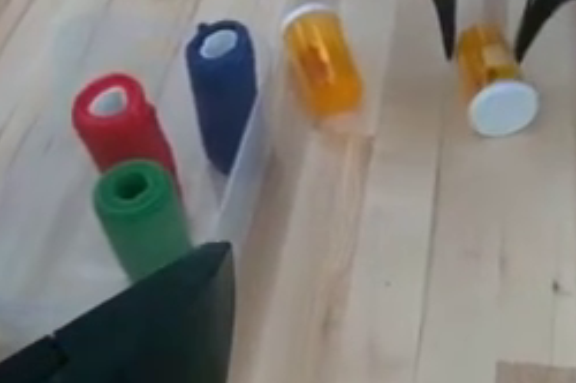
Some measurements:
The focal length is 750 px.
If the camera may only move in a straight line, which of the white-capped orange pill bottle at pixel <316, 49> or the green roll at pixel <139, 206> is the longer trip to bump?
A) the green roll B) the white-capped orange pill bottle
B)
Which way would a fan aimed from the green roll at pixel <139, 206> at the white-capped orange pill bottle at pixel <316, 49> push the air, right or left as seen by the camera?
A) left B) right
B)
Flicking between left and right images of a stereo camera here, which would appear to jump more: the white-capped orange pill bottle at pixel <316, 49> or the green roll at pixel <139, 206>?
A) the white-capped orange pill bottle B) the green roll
B)
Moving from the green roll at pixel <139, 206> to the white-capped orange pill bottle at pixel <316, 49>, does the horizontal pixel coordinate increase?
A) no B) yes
B)
